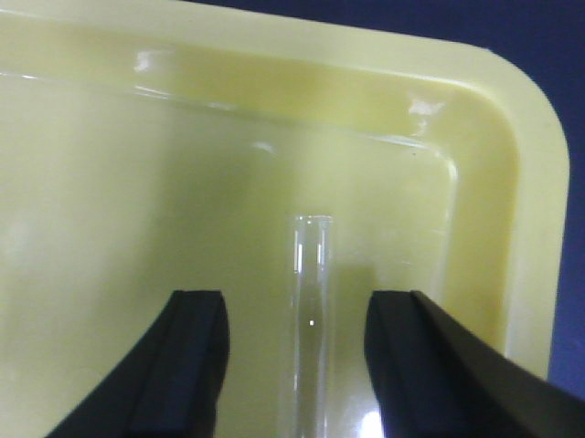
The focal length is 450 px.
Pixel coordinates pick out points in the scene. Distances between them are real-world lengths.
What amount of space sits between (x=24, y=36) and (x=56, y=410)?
133 mm

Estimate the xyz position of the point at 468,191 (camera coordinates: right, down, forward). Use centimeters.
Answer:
(6.2, -0.5, 15.8)

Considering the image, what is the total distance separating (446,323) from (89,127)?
151 mm

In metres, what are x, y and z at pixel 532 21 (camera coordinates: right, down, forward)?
(0.094, -0.072, 0.178)

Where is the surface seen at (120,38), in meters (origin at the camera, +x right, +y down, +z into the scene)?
(-0.057, -0.056, 0.152)

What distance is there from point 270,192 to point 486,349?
103 millimetres

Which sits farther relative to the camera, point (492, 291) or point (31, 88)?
point (31, 88)

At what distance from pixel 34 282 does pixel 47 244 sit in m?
0.01

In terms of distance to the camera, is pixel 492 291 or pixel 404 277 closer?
pixel 492 291

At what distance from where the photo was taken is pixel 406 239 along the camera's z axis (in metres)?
0.17

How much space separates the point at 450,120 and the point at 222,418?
0.13 metres

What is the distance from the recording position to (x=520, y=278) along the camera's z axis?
133mm

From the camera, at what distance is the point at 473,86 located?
142 millimetres

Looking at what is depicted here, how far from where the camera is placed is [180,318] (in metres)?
0.10

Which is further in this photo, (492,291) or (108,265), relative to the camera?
(108,265)

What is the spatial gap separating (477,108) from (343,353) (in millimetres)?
94

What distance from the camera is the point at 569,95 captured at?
0.564ft

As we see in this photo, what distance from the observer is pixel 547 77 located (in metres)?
0.17

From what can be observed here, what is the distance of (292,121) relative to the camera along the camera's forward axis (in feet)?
0.55

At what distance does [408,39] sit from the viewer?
0.481ft

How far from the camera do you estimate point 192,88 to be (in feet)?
0.54
